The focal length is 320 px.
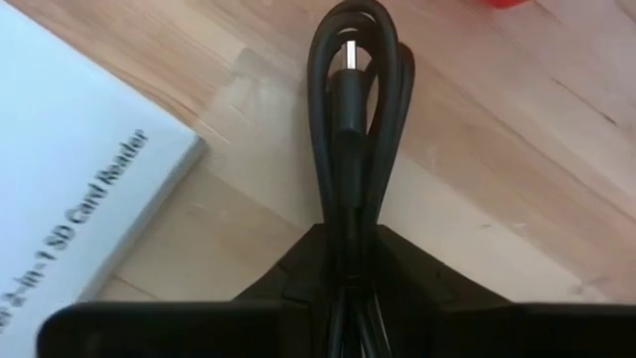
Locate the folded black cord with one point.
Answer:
(347, 109)

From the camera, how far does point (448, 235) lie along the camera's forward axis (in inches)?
4.92

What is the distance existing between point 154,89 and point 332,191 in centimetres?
6.8

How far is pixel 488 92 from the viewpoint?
129mm

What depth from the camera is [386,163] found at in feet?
0.31

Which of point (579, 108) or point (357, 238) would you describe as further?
point (579, 108)

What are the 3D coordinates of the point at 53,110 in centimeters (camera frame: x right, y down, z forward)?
(-7.1, -1.9, 8.5)

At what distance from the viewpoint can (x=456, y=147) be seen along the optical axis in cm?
12.6

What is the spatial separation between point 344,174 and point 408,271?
0.110 ft

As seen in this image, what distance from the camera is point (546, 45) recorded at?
13.4cm

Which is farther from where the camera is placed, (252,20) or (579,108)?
(579,108)

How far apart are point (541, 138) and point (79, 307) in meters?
0.16

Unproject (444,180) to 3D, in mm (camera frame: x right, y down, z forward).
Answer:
(49, 0, 125)

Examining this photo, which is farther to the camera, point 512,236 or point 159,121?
point 512,236

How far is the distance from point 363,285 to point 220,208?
0.05 meters

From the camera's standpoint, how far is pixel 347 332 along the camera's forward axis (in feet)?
0.29

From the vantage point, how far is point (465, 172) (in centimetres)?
12.7

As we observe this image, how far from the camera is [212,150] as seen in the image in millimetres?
110
